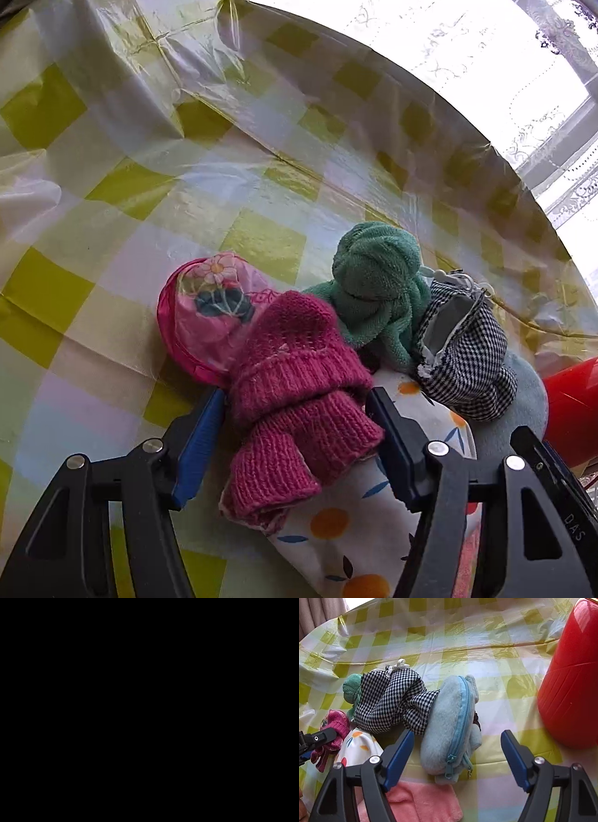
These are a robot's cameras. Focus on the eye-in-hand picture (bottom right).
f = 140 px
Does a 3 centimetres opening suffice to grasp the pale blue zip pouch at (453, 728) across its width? No.
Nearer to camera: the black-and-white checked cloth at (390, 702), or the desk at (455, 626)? The black-and-white checked cloth, I think.
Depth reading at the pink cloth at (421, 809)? About 10.4 centimetres from the camera.
